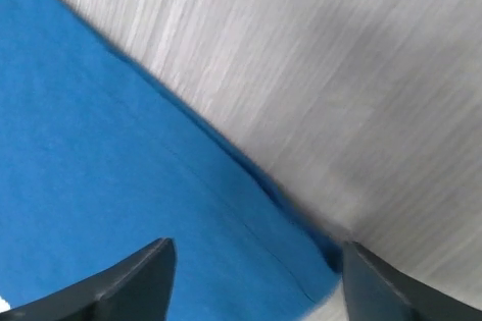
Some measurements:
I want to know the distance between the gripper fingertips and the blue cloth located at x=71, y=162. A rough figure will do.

approx. 13cm

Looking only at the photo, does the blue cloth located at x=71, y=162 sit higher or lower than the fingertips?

higher

